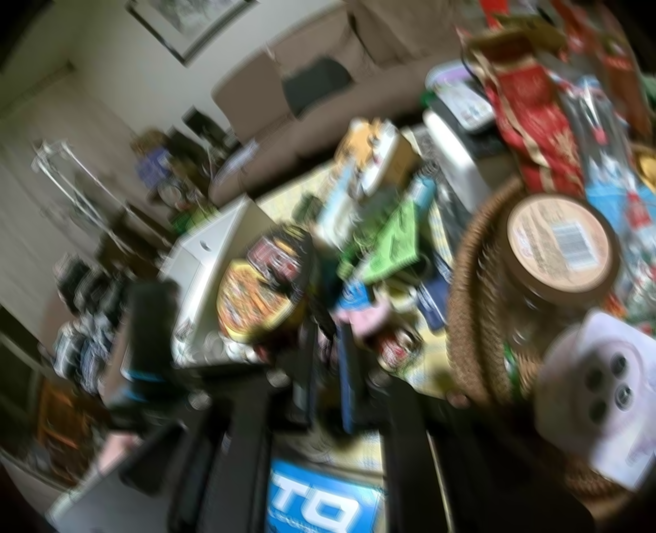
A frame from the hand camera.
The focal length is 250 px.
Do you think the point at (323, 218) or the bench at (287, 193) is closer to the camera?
The point at (323, 218)
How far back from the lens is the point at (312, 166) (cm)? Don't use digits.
One hundred ten centimetres
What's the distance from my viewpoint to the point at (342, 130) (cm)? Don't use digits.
Ninety-three centimetres
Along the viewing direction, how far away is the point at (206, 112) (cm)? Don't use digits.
One hundred fifty-eight centimetres
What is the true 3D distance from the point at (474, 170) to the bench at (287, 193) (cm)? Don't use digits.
Forty-nine centimetres
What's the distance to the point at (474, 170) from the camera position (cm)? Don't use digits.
Twenty-two centimetres
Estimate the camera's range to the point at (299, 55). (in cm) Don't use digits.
One hundred five centimetres
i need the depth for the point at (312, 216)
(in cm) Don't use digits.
Thirty-seven centimetres
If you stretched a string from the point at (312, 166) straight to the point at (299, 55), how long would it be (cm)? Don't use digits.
Seventy-two centimetres
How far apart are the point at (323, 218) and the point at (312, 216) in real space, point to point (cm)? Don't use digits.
Three centimetres
